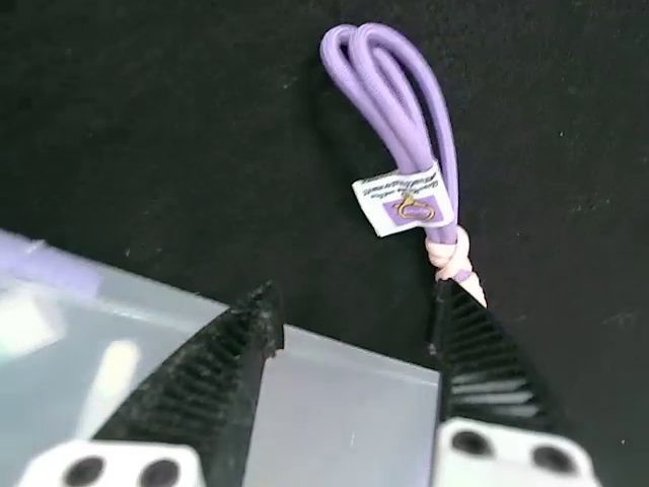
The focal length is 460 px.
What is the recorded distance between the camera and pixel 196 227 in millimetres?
163

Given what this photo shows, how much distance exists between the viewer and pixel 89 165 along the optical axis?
0.488 ft

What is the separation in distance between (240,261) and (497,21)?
140mm

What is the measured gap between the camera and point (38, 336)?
0.152 metres

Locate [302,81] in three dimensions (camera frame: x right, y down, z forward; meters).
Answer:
(-0.006, -0.057, 0.166)

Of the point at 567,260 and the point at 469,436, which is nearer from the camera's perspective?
the point at 469,436

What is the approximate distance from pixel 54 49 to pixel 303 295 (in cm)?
11.6

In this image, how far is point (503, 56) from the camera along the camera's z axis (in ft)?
0.621

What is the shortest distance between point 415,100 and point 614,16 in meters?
0.115

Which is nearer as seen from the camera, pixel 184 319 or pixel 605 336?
pixel 184 319

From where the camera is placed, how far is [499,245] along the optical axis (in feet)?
0.668

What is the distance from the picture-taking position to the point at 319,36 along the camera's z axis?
16.5 cm

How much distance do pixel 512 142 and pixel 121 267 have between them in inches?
6.43

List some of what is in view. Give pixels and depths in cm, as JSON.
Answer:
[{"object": "purple loop strap", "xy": [401, 113], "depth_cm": 15.4}, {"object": "small white tag", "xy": [403, 198], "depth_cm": 17.0}]

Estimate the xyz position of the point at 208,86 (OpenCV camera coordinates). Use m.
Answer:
(-0.038, -0.052, 0.156)

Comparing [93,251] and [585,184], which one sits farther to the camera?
[585,184]

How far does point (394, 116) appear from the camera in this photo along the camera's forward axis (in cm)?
15.4

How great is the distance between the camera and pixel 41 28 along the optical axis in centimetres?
13.8
